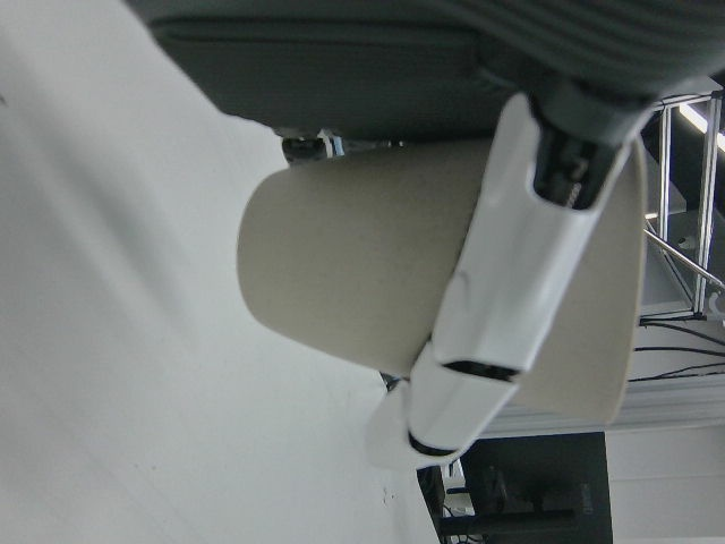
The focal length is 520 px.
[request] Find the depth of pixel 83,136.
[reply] 27.1 centimetres
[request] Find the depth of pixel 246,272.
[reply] 13.7 centimetres
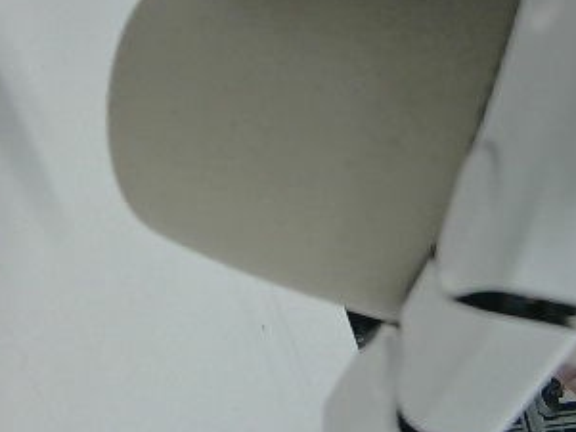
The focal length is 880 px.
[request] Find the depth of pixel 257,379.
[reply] 48.9 centimetres
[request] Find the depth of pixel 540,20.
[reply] 7.4 centimetres
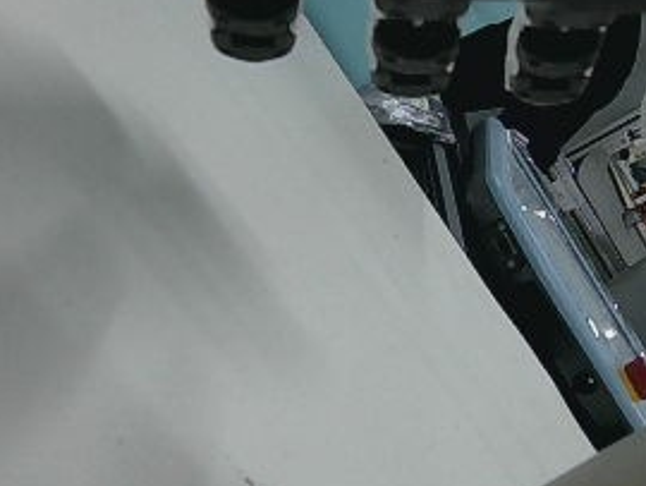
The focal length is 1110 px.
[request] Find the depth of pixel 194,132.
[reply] 33.2 centimetres
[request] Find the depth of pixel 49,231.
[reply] 23.5 centimetres
